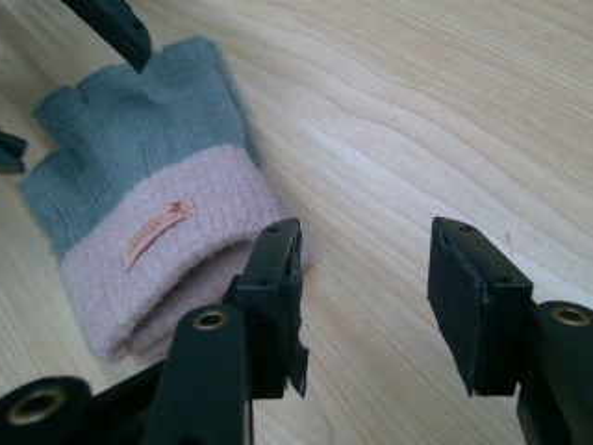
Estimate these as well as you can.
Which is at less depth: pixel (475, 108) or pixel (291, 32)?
pixel (475, 108)
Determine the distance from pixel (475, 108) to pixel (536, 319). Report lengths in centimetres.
14.4
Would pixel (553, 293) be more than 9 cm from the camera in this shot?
Yep.
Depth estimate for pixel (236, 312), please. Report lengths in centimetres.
7.2
